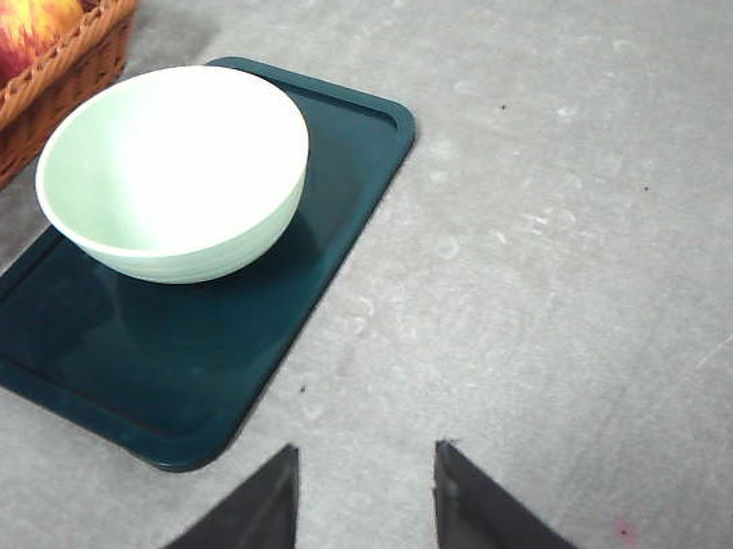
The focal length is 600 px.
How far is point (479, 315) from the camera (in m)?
0.320
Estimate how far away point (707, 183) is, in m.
0.365
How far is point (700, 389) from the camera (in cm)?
29.5
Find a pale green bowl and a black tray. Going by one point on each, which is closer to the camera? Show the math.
Pale green bowl: at (173, 167), depth ≈ 35.2 cm
Black tray: at (99, 361), depth ≈ 30.6 cm
Compare the depths: 30.6 < 35.2
Closer to the camera: black tray
